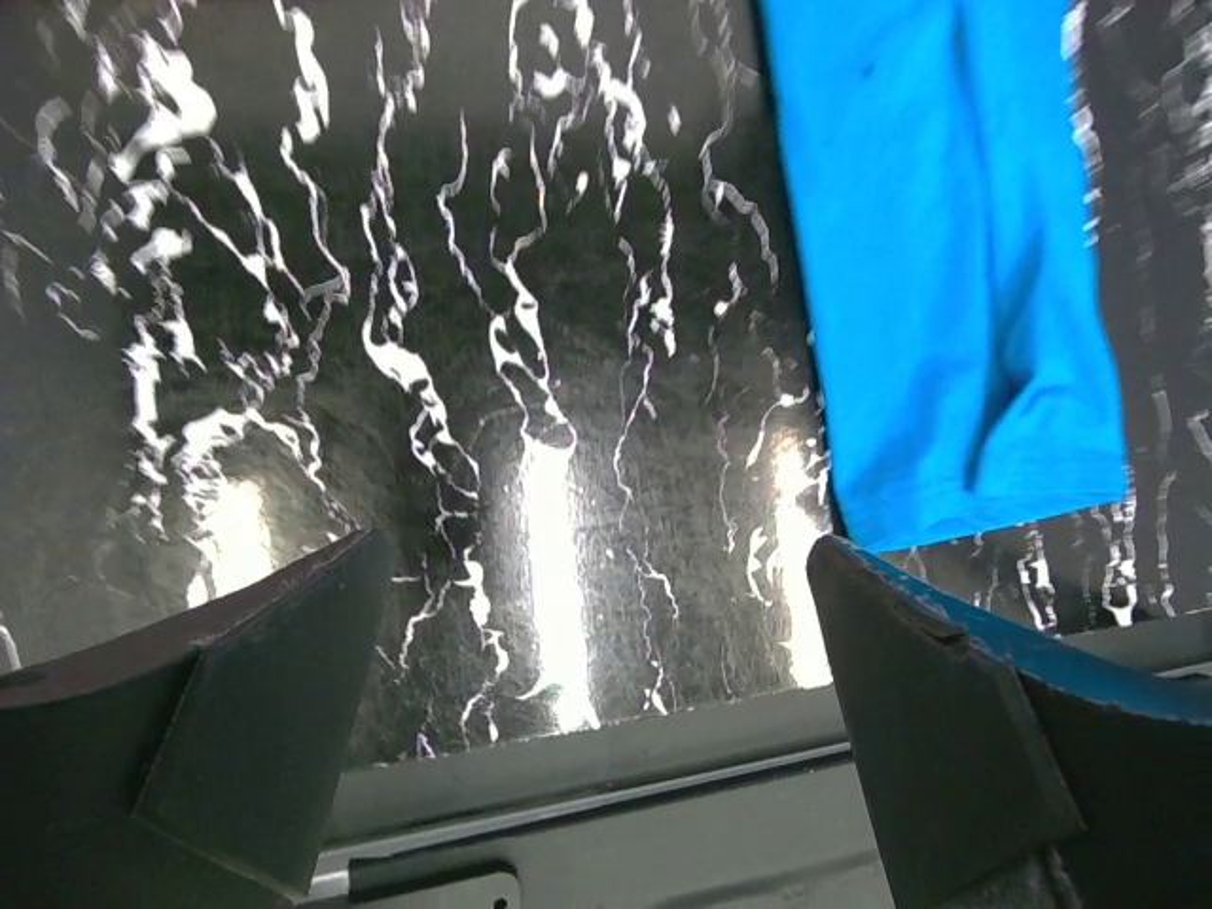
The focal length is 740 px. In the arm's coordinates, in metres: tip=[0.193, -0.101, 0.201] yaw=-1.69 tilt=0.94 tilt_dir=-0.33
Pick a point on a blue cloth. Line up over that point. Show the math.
Blue cloth: pixel (932, 156)
Going straight down, the gripper lands at: (483, 522)
Offset right in the image ≈ 0.230 m
Offset up in the image ≈ 0.197 m
Image right, in the arm's axes = (cos(yaw), sin(yaw)) = (cos(-1.69), sin(-1.69)) = (-0.119, -0.993)
Image up, in the arm's axes = (-sin(yaw), cos(yaw)) = (0.993, -0.119)
Move = offset right × image right + offset up × image up = 0.230 × (-0.119, -0.993) + 0.197 × (0.993, -0.119) = (0.168, -0.252) m
Goal = tip + move = (0.193, -0.101) + (0.168, -0.252) = (0.361, -0.353) m
Distance to move = √(0.168² + (-0.252)²) = 0.303 m
Lined up before moving (within 0.02 m)? 0.303 ≥ 0.02, so no
